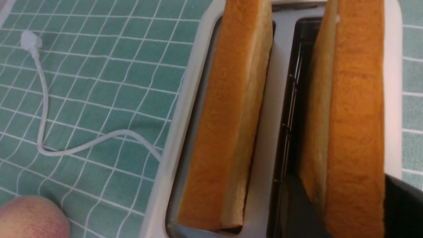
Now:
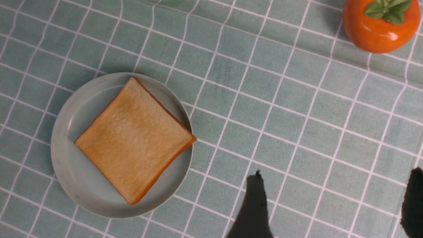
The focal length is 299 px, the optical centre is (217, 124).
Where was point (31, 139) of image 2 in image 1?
out of view
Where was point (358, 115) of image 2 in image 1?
out of view
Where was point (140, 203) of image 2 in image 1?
out of view
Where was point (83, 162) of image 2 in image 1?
out of view
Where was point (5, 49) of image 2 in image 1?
out of view
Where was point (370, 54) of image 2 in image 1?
out of view
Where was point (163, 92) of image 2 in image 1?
out of view
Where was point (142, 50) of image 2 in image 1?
out of view
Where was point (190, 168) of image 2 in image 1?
out of view
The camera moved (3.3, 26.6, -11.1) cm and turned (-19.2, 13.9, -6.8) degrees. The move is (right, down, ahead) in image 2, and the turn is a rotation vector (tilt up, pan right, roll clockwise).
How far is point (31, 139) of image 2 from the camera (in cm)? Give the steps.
Same point in image 1: out of view, so can't triangulate
Depth by eye ≈ 41.4 cm
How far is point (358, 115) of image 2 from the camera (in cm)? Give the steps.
Same point in image 1: out of view, so can't triangulate
Depth by eye ≈ 38.4 cm
